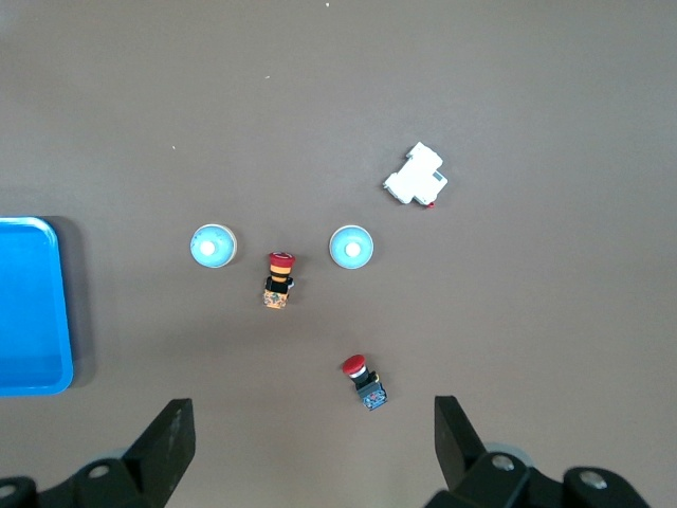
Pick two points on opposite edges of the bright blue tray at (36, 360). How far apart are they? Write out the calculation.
Physical span: about 26.0 cm
Opposite edges: (36, 218), (36, 394)
Apparent span = 394 - 218 = 176 px
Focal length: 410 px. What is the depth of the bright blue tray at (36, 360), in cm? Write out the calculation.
Depth = focal length * physical span / apparent span = 410 * 26.0 / 176 = 60.6 cm
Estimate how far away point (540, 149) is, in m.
0.590
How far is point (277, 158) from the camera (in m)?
0.589
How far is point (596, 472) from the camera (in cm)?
9.6
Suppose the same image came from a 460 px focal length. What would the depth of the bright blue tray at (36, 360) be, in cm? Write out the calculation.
Depth = focal length * physical span / apparent span = 460 * 26.0 / 176 = 68.0 cm
